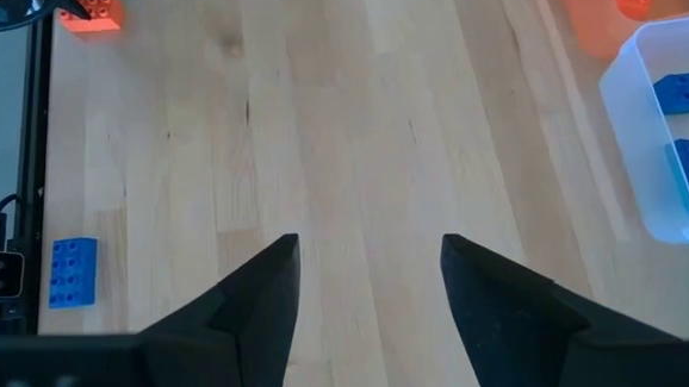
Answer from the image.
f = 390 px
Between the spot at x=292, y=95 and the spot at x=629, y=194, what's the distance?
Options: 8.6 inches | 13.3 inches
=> 13.3 inches
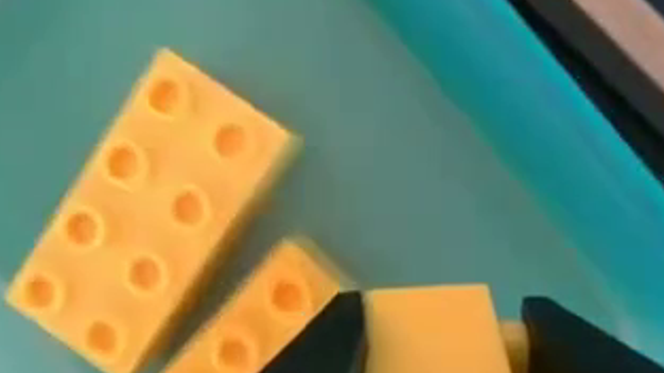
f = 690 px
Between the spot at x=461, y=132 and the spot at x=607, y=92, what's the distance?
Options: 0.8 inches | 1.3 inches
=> 1.3 inches
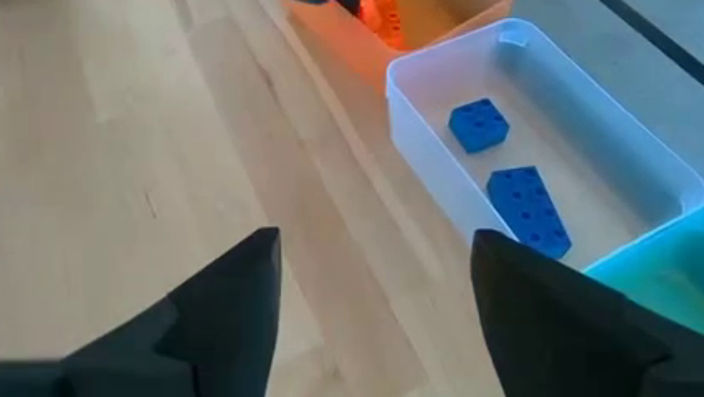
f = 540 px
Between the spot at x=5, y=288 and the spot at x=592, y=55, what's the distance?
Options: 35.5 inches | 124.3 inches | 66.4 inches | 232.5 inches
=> 66.4 inches
